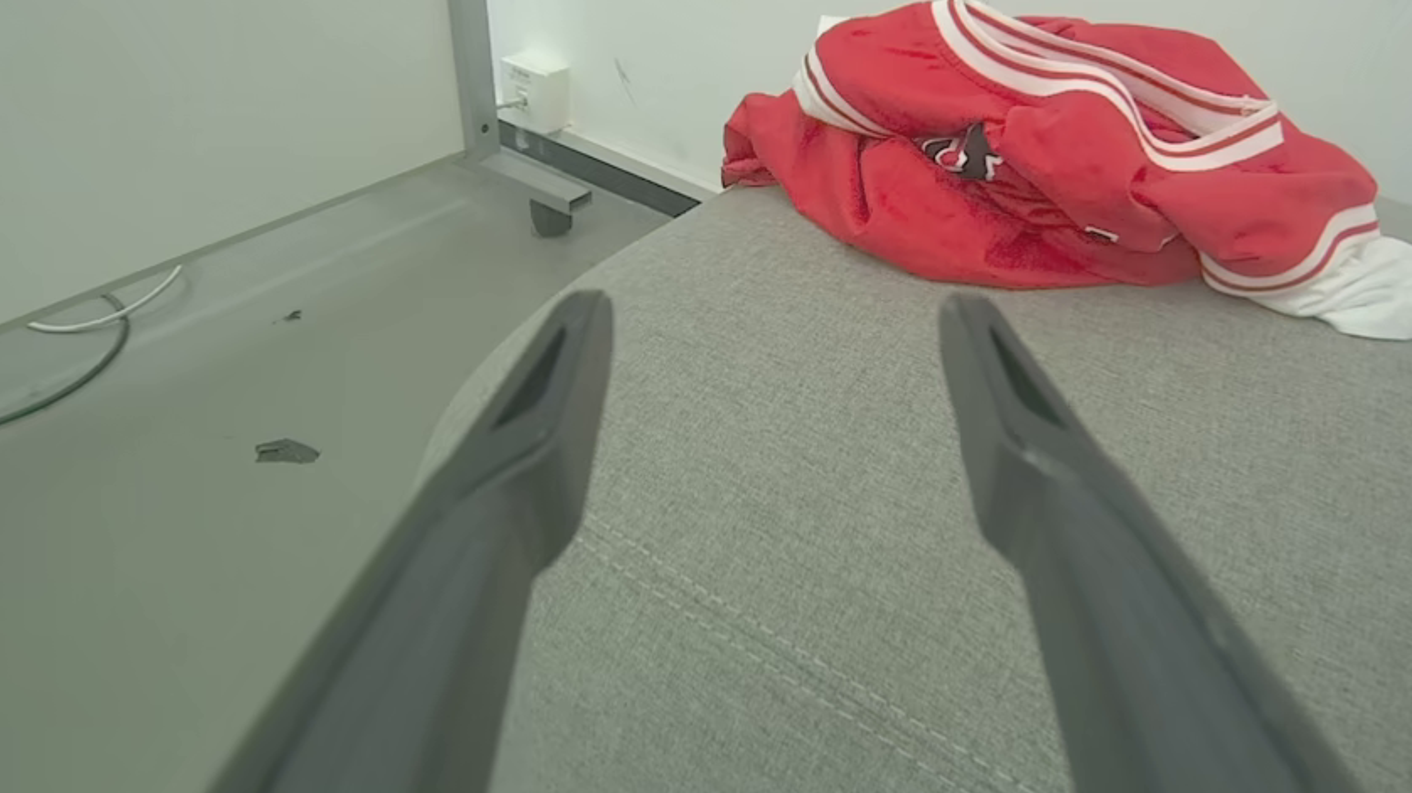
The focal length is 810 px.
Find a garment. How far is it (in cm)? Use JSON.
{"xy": [1033, 152], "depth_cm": 32.8}
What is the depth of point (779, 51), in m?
0.904
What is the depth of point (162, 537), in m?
0.608
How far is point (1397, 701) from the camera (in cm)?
21.4
